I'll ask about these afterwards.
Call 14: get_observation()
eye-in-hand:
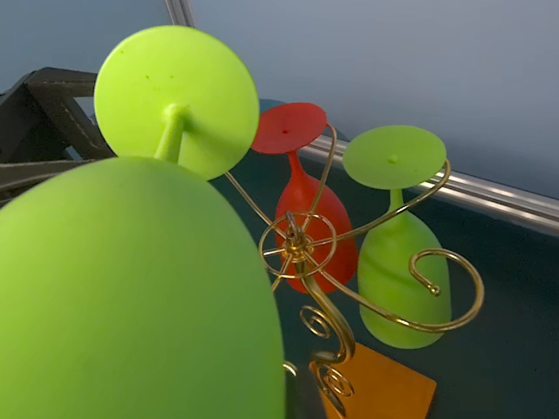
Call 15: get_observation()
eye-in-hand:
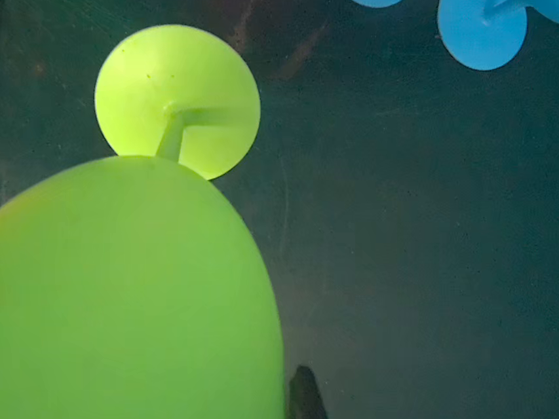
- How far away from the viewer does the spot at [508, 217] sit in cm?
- roughly 35.4 centimeters
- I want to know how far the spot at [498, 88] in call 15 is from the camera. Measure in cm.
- roughly 34.0 centimeters
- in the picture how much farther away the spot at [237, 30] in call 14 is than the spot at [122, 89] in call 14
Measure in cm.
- roughly 66.2 centimeters
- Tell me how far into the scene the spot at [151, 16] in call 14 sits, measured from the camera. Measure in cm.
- roughly 84.5 centimeters
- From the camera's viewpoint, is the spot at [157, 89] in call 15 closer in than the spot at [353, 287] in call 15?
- yes
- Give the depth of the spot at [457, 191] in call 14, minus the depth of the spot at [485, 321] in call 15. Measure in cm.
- 32.3 centimeters
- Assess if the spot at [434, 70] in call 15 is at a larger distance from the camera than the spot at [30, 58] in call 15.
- yes
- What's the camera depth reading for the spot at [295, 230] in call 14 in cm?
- roughly 32.3 centimeters
